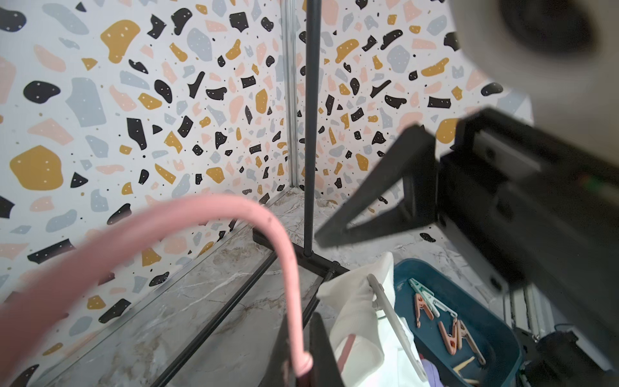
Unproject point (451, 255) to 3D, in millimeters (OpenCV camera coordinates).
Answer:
(429, 149, 640)

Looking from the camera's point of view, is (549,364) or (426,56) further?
(426,56)

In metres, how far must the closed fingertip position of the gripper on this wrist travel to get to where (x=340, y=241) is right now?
0.050

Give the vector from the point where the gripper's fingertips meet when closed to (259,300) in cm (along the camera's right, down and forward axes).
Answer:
(-11.2, 17.1, 42.6)

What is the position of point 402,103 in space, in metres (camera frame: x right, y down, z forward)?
(0.264, -0.252, 0.595)

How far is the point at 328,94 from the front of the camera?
0.686 m

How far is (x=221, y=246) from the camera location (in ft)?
2.126

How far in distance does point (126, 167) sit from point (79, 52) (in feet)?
0.591

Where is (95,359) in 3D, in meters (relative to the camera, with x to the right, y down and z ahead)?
(-0.414, 0.290, 0.427)

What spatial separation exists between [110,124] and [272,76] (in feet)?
1.526

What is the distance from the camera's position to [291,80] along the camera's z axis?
73.0cm

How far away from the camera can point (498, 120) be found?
0.330ft

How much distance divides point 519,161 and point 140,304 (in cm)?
68.9

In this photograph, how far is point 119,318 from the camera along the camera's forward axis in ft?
1.615

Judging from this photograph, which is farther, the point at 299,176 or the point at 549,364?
the point at 299,176

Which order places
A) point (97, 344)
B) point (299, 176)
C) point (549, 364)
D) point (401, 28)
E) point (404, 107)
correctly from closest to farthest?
1. point (549, 364)
2. point (97, 344)
3. point (401, 28)
4. point (404, 107)
5. point (299, 176)

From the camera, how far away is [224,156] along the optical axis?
0.630 meters

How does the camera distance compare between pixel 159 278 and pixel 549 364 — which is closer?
pixel 549 364

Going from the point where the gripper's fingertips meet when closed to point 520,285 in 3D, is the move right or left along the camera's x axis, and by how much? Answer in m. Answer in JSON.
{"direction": "right", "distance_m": 0.100}

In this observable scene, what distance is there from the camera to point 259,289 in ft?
1.782

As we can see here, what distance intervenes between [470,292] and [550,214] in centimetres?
61.4

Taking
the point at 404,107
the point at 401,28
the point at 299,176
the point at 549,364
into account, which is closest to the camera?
the point at 549,364

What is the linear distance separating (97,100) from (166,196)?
214 millimetres

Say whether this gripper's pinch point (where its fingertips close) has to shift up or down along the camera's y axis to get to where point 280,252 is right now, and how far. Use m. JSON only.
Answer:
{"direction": "up", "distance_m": 0.038}

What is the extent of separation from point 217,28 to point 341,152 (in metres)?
0.467

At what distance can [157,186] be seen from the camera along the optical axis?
0.493 meters

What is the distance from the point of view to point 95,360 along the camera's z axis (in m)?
0.425
